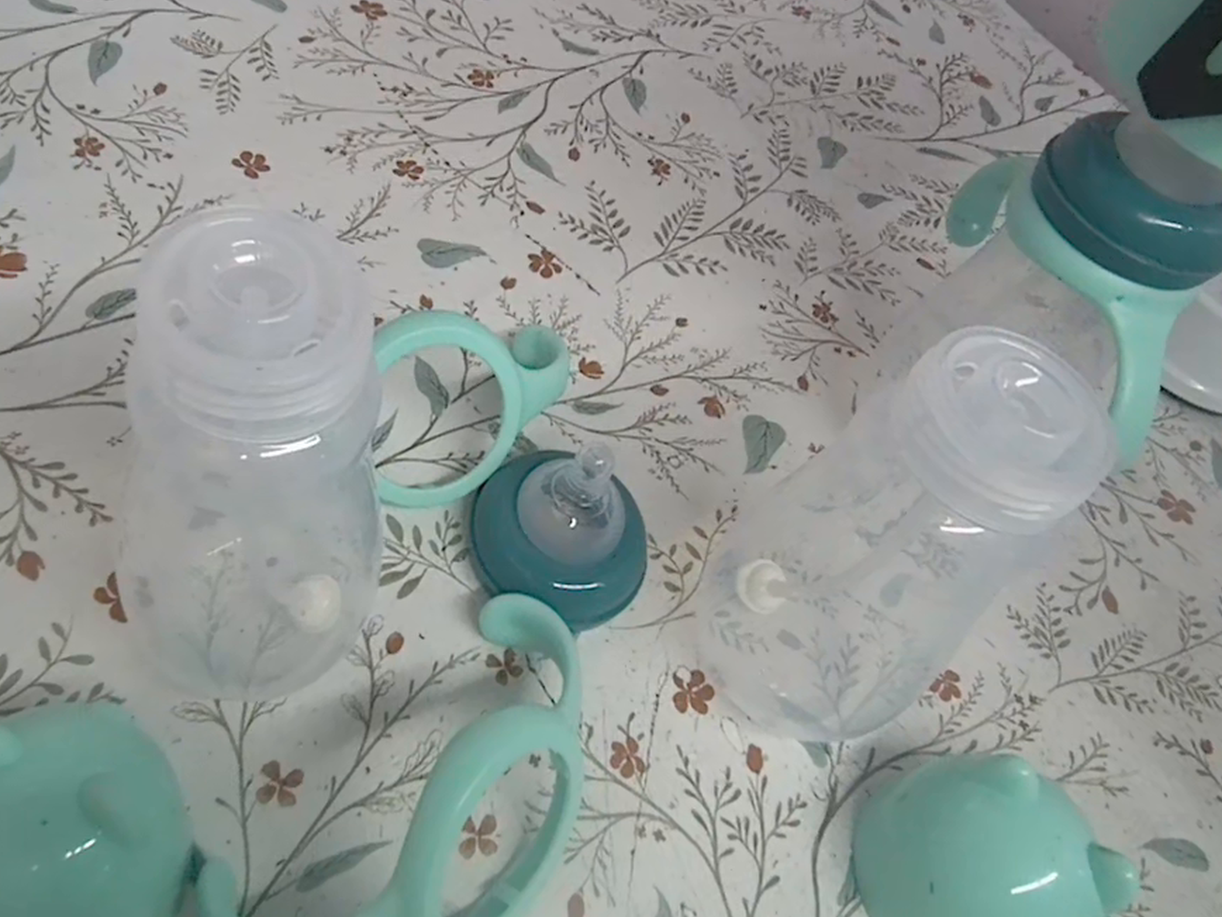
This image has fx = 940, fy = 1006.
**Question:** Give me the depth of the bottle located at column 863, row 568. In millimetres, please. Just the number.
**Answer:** 272

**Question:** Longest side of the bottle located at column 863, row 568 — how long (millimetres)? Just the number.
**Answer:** 142

